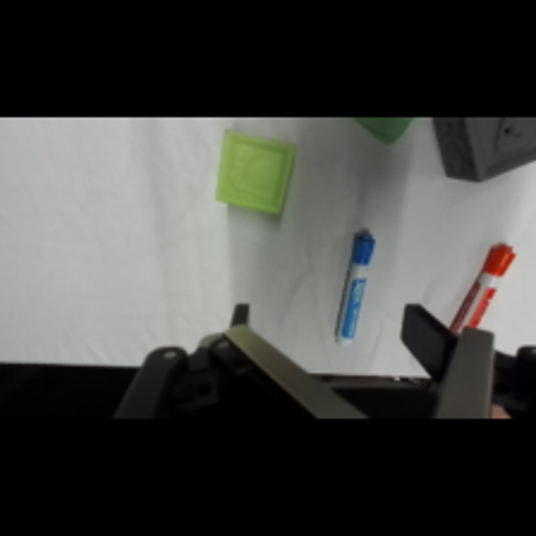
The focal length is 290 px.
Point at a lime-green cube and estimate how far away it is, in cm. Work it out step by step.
Pixel: (254, 171)
Edges: (221, 166), (287, 179)
Size in pixels = √((287 - 221)² + (179 - 166)²) = 67 px
Actual size ≈ 5.3 cm
Depth = focal length × actual size / size in pixels = 290 × 5.3 / 67 = 22.9 cm
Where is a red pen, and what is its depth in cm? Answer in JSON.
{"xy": [474, 305], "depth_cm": 29.6}
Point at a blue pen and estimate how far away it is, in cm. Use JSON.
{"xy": [364, 247], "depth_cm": 28.2}
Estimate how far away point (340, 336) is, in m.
0.322
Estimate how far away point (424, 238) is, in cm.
28.6
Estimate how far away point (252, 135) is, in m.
0.265
